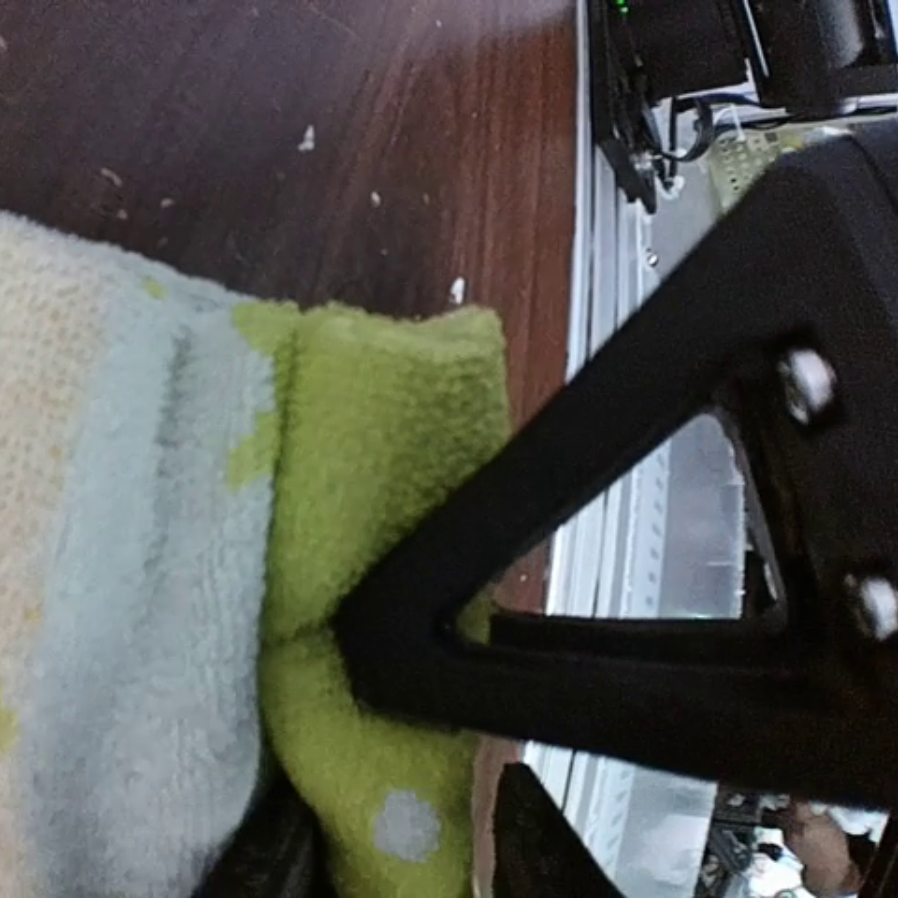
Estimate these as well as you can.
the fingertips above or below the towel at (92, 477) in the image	Below.
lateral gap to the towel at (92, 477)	Left 0.032 metres.
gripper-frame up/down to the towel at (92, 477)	Up 0.062 metres.
